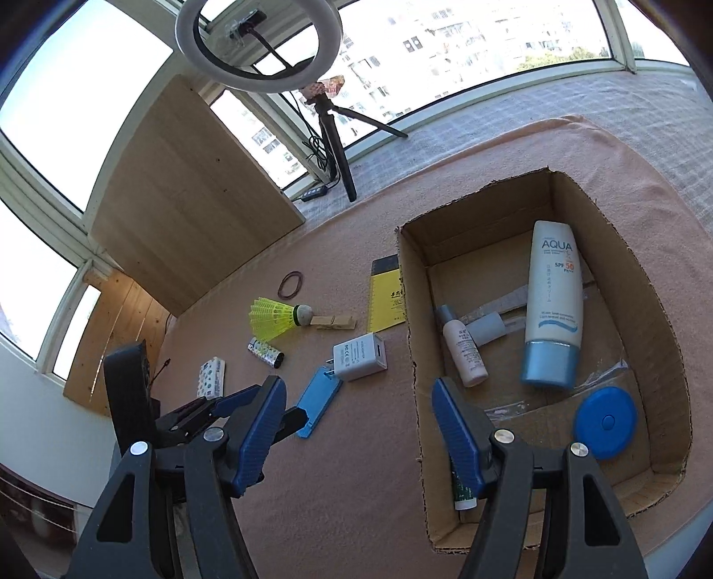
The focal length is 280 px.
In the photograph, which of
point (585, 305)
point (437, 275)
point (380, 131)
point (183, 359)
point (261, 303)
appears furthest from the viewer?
point (183, 359)

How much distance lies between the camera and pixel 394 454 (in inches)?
8.31

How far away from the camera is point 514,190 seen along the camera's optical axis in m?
0.202

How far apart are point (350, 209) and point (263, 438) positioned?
0.399 metres

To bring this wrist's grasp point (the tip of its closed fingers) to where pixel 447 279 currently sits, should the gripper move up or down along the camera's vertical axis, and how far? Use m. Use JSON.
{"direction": "up", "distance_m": 0.067}

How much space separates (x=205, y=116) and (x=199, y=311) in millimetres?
469

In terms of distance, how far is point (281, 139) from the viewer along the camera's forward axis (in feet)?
1.519

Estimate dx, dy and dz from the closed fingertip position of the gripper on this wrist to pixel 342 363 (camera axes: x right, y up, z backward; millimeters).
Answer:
(-16, -15, -132)

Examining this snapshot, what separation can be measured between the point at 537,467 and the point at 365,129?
63.3 centimetres

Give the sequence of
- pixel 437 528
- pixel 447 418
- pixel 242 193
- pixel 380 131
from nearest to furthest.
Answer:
pixel 447 418
pixel 437 528
pixel 242 193
pixel 380 131

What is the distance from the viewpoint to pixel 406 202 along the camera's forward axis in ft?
1.188

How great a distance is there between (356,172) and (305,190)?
13.6 centimetres

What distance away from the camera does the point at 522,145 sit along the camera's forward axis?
288mm

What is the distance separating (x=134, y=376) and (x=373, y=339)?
202 mm

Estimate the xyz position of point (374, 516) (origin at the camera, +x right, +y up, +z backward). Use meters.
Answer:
(0.014, -0.179, -0.188)

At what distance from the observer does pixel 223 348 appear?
0.459 meters

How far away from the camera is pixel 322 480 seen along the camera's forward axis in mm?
233

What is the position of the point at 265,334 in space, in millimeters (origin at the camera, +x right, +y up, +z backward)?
(-122, -33, -349)

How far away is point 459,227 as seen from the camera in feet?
0.788

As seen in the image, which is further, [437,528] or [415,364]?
[415,364]

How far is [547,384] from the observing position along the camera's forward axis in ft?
0.483

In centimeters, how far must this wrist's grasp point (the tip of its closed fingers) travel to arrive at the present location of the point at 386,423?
12.2

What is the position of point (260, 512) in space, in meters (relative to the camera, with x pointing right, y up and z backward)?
(-0.116, -0.241, -0.246)

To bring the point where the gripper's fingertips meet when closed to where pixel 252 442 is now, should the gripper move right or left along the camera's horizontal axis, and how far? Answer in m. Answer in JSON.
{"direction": "left", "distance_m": 0.035}

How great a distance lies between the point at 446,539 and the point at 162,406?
0.686 m

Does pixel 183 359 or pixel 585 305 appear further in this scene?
pixel 183 359
